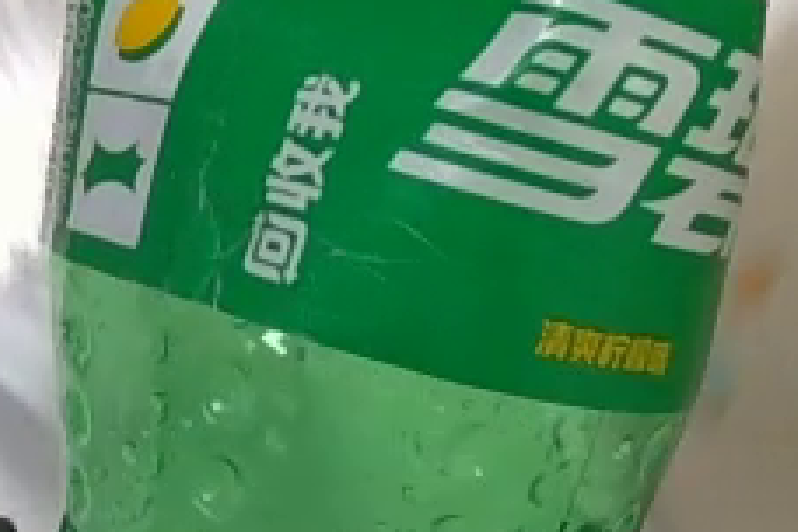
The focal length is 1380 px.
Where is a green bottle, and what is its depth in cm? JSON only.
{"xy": [414, 64], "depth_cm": 9.5}
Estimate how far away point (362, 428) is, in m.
0.103
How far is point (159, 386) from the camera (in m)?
0.106
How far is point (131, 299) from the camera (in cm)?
10.5
